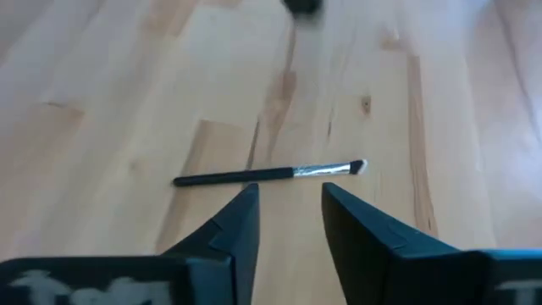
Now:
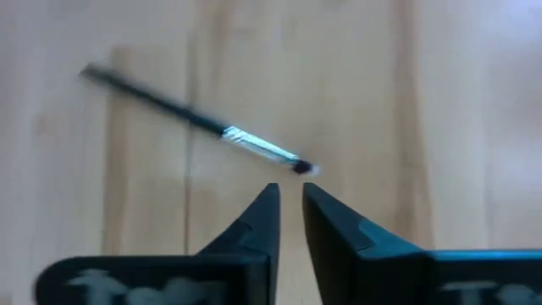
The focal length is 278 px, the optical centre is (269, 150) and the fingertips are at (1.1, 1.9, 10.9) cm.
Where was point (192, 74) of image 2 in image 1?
[251, 153]
